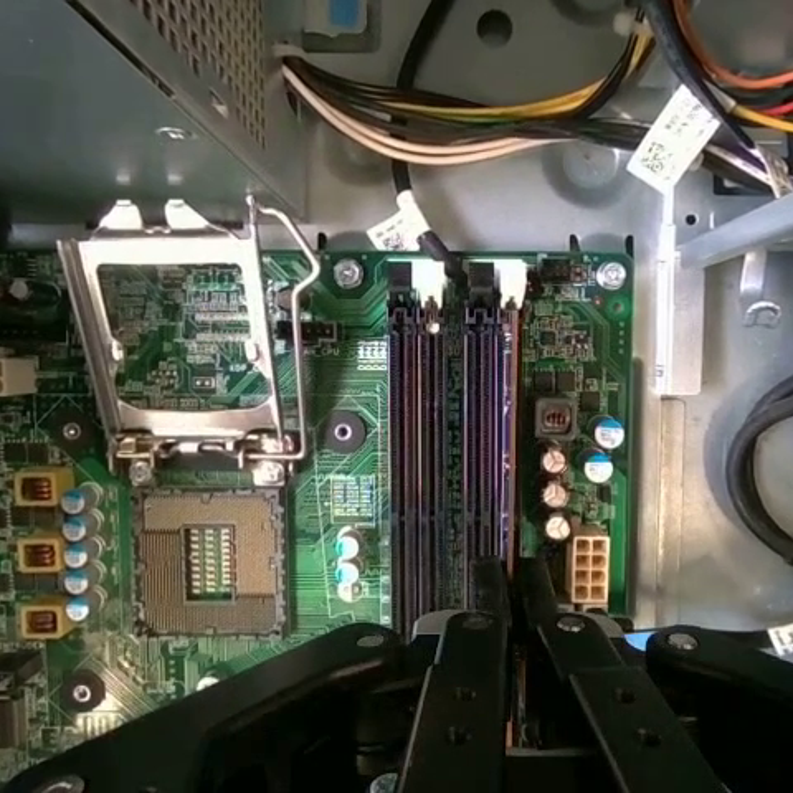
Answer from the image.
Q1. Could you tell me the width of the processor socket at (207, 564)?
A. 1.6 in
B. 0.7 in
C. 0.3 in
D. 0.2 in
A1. A

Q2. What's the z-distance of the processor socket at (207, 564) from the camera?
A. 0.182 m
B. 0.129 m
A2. A

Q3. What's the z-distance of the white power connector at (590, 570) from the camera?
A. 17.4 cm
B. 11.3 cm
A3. A

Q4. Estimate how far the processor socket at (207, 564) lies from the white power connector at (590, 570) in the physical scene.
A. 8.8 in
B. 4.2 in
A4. B

